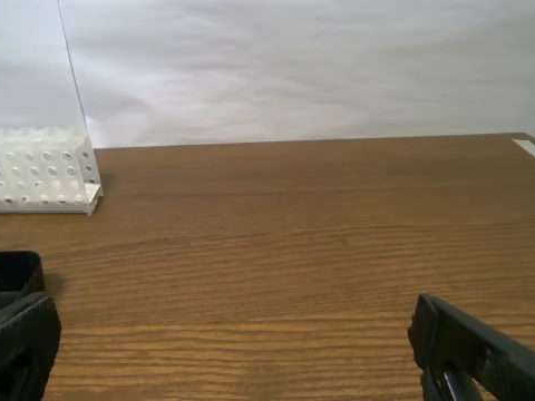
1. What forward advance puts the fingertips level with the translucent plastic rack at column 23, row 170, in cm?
roughly 29.3 cm
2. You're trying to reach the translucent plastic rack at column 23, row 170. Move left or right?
left
